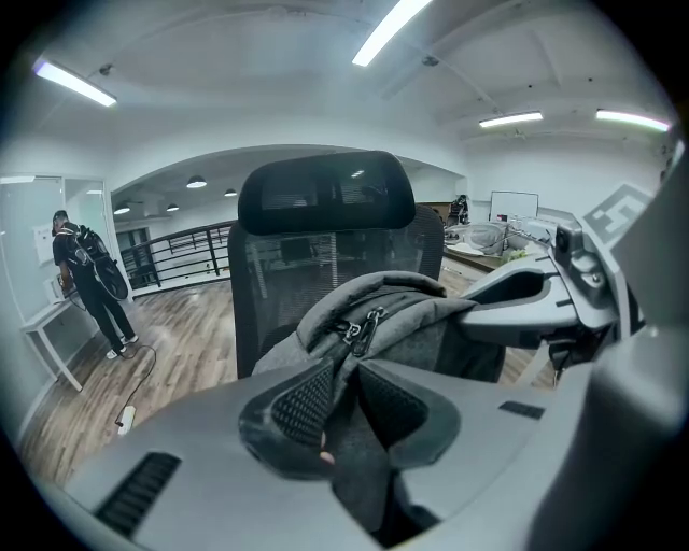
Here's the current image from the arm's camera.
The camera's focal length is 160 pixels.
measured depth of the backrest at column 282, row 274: 37.2 centimeters
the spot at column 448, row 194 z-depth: 423.4 centimeters
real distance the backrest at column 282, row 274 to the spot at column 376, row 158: 32.2 centimeters
